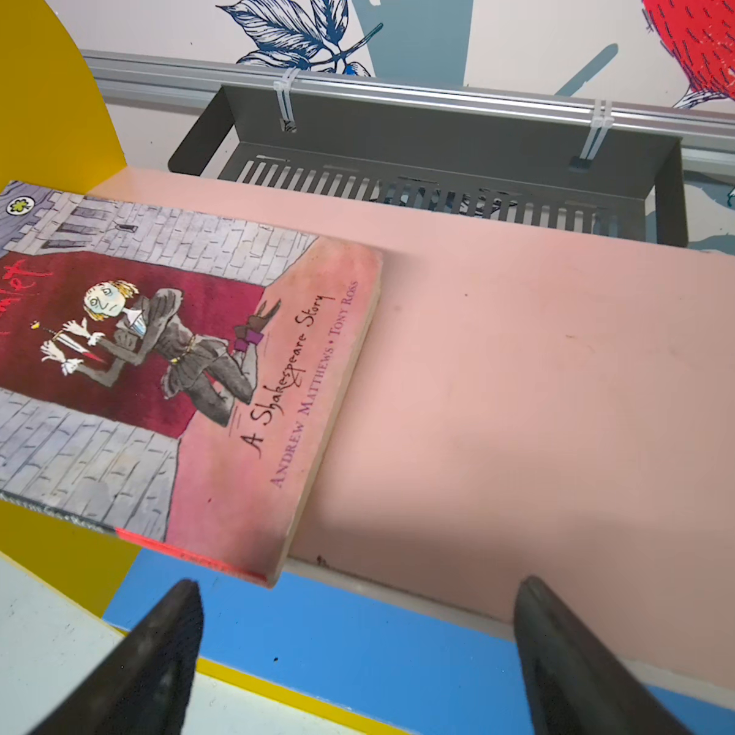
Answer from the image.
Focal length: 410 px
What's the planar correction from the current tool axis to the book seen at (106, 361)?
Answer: 9.1 cm to the left, 1.9 cm up.
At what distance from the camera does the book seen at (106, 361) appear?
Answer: Around 15.2 cm.
